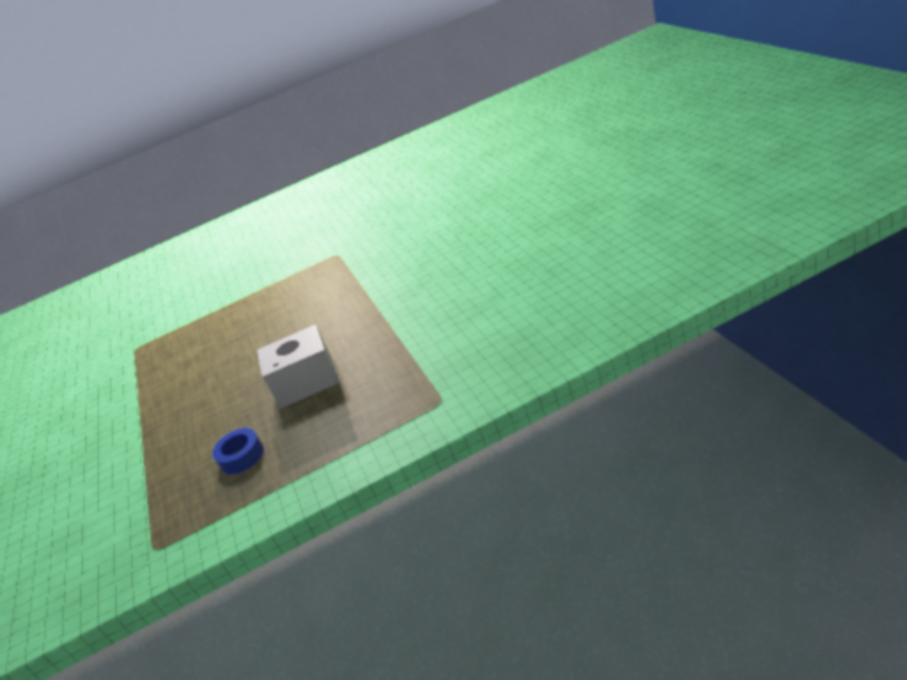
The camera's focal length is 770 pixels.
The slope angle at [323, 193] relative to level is 0 deg.
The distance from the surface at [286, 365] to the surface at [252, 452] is 0.106 m.
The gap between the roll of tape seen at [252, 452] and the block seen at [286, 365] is 0.051 m.
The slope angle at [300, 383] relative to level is 90 deg.
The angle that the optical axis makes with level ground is 34 deg.
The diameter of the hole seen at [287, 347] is 0.030 m.
